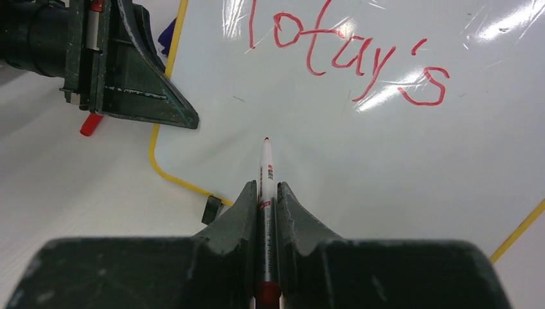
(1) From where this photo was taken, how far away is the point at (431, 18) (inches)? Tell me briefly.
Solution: In this image, the depth of the point at (431, 18) is roughly 7.9 inches.
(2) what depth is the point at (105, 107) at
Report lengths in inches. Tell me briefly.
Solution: Measured from the camera, the point at (105, 107) is 9.0 inches away.
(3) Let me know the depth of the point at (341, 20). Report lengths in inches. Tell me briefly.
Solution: Seen from the camera, the point at (341, 20) lies at a depth of 8.4 inches.
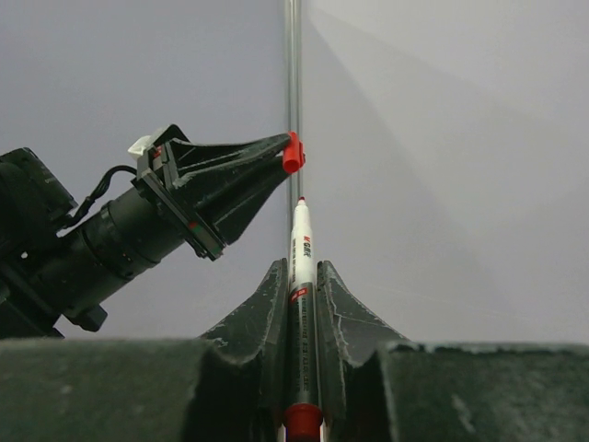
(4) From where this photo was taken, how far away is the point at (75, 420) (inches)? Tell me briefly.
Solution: In this image, the depth of the point at (75, 420) is roughly 1.2 inches.
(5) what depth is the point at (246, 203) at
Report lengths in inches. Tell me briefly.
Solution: Measured from the camera, the point at (246, 203) is 11.0 inches away.
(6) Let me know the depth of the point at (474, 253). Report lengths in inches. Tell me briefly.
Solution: Seen from the camera, the point at (474, 253) lies at a depth of 28.7 inches.
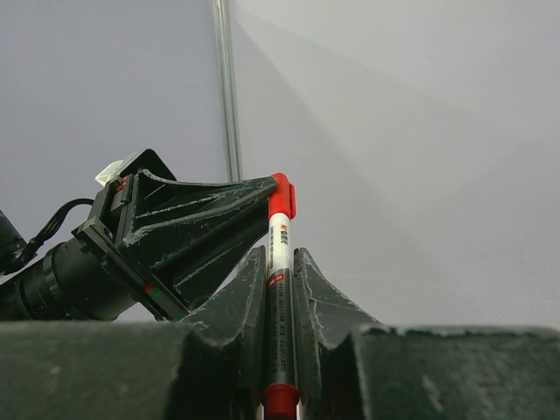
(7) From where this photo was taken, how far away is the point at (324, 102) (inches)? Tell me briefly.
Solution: In this image, the depth of the point at (324, 102) is roughly 32.3 inches.
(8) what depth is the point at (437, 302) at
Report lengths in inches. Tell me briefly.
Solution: Measured from the camera, the point at (437, 302) is 29.2 inches away.
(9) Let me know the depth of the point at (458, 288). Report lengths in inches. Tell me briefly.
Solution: Seen from the camera, the point at (458, 288) lies at a depth of 28.1 inches.
